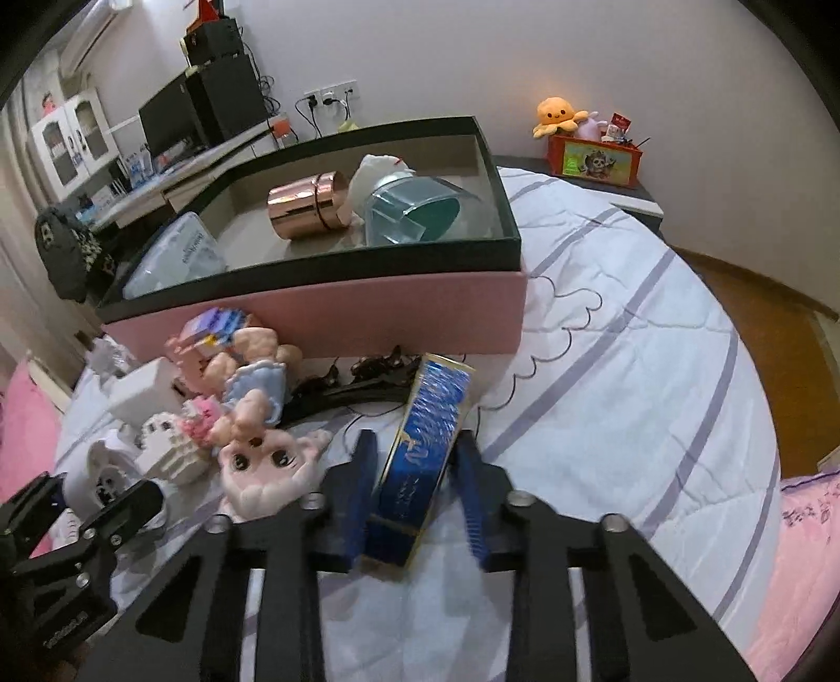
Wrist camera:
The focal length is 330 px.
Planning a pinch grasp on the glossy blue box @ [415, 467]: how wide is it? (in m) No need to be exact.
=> Approximately 0.02 meters.
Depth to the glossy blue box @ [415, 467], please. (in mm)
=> Looks like 104 millimeters.
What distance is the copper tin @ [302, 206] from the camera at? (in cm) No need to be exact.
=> I'd say 20 centimeters.
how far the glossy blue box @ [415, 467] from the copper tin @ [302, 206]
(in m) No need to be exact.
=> ~0.19 meters
